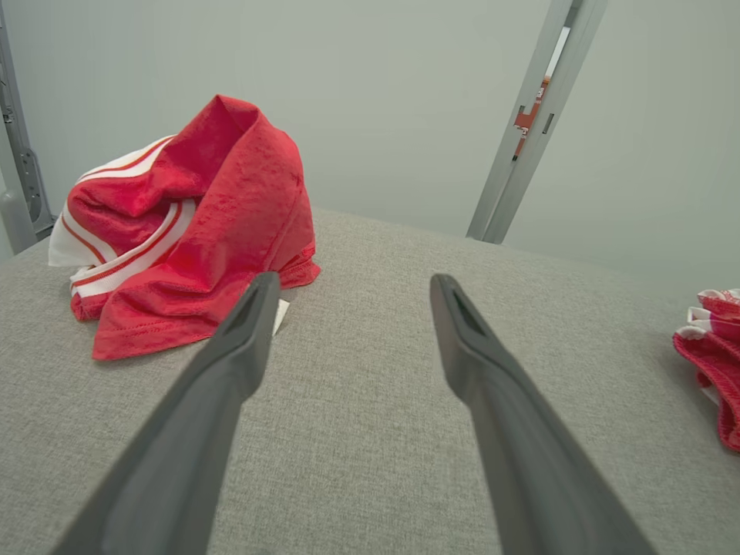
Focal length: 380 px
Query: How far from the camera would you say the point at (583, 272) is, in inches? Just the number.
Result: 18.1
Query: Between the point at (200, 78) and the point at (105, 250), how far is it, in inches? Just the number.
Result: 22.2
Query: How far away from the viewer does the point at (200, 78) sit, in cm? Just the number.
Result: 65.1
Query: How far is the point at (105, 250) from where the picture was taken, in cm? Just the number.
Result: 23.2
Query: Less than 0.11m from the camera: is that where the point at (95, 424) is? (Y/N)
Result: N.
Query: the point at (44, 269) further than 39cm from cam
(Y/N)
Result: N.
